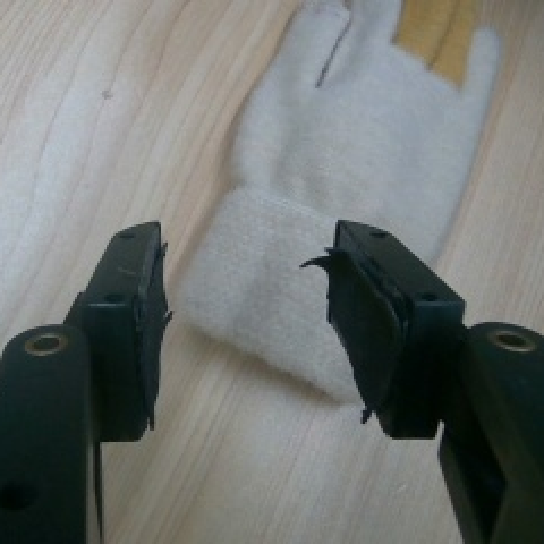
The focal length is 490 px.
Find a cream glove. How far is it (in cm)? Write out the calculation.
Location: (357, 139)
Opposite edges: (234, 151), (448, 227)
Size in pixels = sqrt((448 - 234)^2 + (227 - 151)^2) = 227 px
Real size: about 8.4 cm
Depth = focal length * real size / size in pixels = 490 * 8.4 / 227 = 18.1 cm
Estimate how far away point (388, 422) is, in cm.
8.4
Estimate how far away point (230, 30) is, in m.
0.214
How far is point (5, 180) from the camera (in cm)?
18.1
